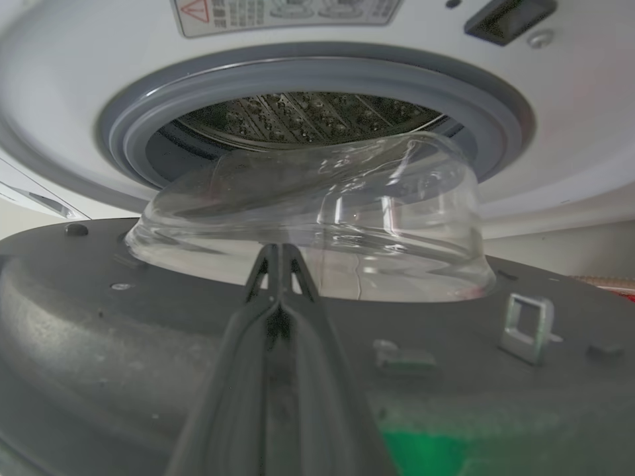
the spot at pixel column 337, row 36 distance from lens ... 5.3 inches
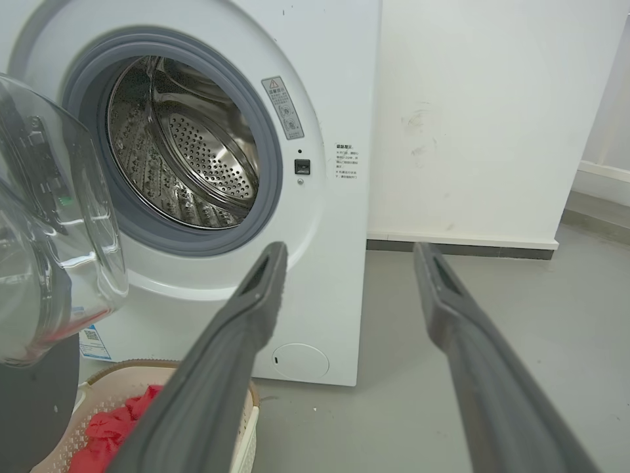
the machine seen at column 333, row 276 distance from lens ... 21.0 inches
